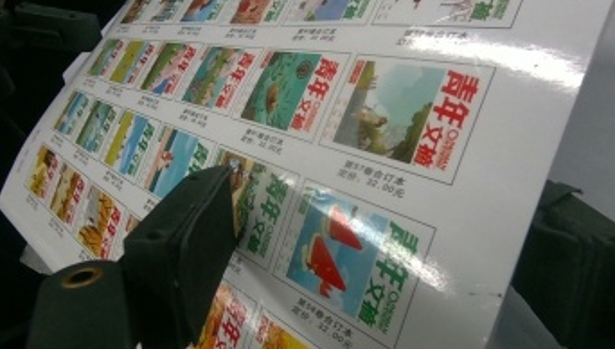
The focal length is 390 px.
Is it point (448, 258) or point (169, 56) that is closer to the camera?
point (448, 258)

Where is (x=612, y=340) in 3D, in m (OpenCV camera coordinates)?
(0.051, 0.028, 0.064)

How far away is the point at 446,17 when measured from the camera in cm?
8.8

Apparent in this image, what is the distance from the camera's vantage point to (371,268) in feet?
0.27

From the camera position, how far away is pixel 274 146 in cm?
11.2

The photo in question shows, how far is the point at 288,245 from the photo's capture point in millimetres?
94

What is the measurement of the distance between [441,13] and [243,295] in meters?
0.08

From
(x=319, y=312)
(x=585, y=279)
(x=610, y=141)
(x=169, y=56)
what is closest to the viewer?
(x=585, y=279)

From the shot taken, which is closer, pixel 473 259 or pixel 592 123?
pixel 473 259

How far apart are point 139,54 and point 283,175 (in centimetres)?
15.7

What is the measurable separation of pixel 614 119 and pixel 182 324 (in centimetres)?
14.3

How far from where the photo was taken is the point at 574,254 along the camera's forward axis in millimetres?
64

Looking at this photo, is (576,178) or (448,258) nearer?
(448,258)

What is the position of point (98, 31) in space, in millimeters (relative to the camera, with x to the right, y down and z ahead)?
(-123, -85, 233)

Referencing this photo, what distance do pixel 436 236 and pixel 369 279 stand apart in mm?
16

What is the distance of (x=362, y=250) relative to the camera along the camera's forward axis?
0.272 feet

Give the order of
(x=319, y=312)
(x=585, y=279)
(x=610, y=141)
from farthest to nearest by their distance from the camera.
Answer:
(x=610, y=141) > (x=319, y=312) > (x=585, y=279)

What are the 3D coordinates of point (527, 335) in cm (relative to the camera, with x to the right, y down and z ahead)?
(6.6, 4.8, 11.4)

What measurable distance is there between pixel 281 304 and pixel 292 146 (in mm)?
40

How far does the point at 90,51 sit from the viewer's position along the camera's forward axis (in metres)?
0.24

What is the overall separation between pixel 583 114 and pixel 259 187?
0.374 ft

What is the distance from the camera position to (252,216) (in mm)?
105

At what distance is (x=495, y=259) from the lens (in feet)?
0.22
